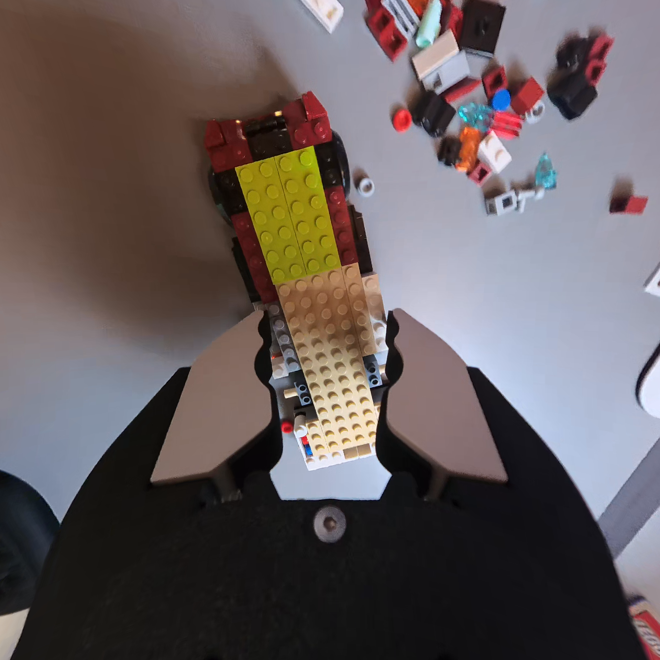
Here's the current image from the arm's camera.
Measured from the camera, the spot at <258, 55> is 115 mm away.
The spot at <604, 91> is at a depth of 128 mm.
The spot at <320, 239> sits 121 mm from the camera.
The spot at <626, 192> sits 143 mm from the camera.
For the spot at <460, 339> versus the spot at <467, 5>, closer to the camera is the spot at <467, 5>.
The spot at <511, 185> lies at roughly 139 mm from the camera.
A string stretched from the spot at <258, 55> to the spot at <460, 339> would measure 170 mm.
